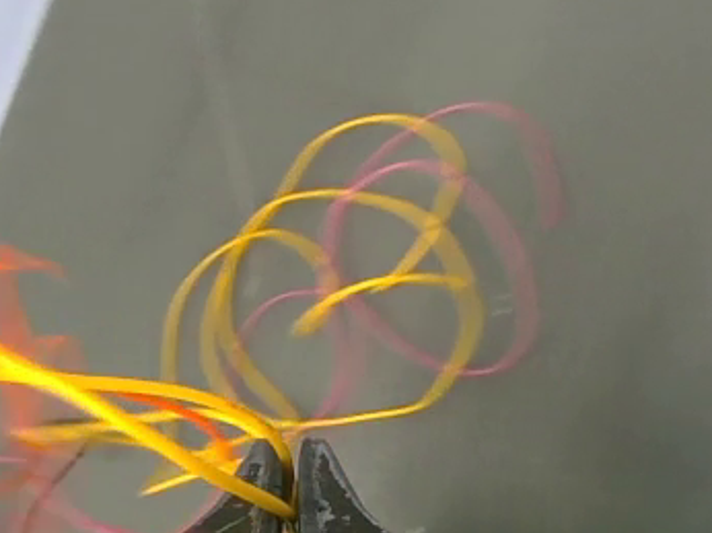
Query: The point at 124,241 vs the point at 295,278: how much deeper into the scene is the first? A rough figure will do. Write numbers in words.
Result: six centimetres
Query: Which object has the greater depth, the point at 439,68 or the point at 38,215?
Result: the point at 38,215
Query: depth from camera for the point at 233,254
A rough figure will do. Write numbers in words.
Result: thirty-six centimetres
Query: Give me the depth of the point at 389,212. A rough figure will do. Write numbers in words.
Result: thirty-two centimetres
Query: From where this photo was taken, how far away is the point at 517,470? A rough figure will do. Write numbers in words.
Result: twenty-seven centimetres
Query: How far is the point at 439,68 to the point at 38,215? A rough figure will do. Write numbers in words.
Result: twenty-four centimetres
